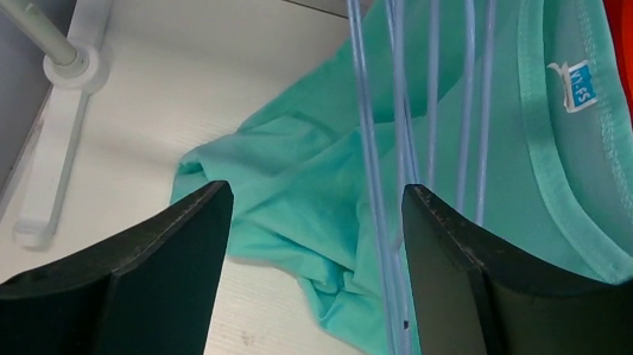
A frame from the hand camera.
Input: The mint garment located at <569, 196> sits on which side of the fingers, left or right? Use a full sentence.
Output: Aligning the TCP with the mint garment located at <569, 196> requires a shift to the right.
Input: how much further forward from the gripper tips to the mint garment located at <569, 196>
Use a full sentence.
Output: The forward distance from the fingertips along the gripper's pointing direction to the mint garment located at <569, 196> is 1.6 inches.
